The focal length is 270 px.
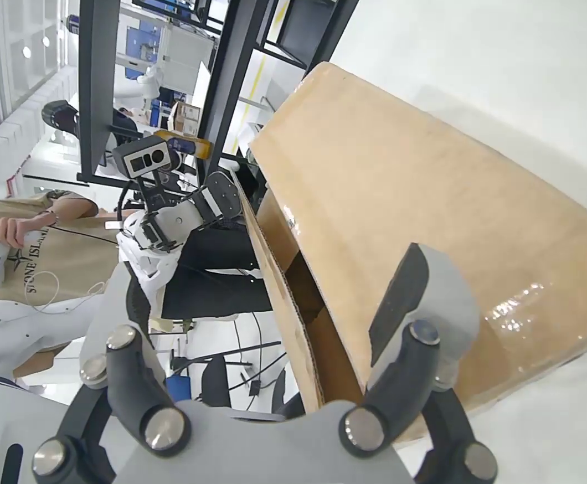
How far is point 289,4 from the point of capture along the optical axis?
1.761m

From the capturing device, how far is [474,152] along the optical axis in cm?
14.0

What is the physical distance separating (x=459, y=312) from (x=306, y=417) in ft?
0.167

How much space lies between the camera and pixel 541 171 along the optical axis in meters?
0.241

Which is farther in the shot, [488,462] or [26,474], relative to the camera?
[26,474]

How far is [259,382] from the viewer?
168.7 cm

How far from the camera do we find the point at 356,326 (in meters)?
0.156

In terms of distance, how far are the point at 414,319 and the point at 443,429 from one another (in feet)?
0.099

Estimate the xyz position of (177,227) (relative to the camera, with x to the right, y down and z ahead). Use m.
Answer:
(-0.150, -0.014, 0.334)

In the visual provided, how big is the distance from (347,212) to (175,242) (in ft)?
0.796

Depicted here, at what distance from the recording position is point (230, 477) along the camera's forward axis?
5.2 centimetres

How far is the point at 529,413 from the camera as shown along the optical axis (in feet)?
0.753

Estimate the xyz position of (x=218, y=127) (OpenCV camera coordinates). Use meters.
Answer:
(-0.219, -0.320, 0.743)

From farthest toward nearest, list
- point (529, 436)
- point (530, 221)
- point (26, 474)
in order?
point (26, 474), point (529, 436), point (530, 221)

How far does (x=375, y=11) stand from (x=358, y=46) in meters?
0.060

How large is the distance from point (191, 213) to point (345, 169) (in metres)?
0.224

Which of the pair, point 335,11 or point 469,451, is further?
point 335,11

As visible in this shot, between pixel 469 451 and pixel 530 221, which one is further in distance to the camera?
pixel 530 221

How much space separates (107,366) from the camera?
69mm

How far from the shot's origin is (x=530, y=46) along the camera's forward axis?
0.822 ft

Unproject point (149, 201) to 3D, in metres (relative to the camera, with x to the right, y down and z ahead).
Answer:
(-0.193, -0.050, 0.341)

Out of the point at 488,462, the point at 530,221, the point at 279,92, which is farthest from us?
the point at 279,92

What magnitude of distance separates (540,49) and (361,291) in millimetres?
308
